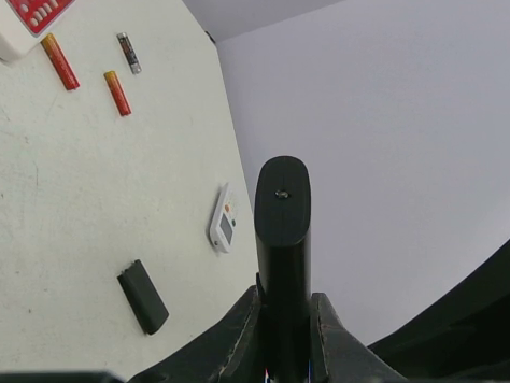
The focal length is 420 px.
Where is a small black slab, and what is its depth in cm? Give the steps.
Position in the image: (144, 297)
Endpoints: (128, 267), (158, 328)
Size in the image = √((158 - 128)² + (328 - 267)²) = 68 px
Real size ≈ 6.2 cm
Depth = focal length × real size / size in the image = 420 × 6.2 / 68 = 38.3 cm
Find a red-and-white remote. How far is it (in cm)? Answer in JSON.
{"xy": [25, 9], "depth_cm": 29.7}
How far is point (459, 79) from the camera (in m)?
0.820
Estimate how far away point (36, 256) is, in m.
0.279
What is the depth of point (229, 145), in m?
0.802
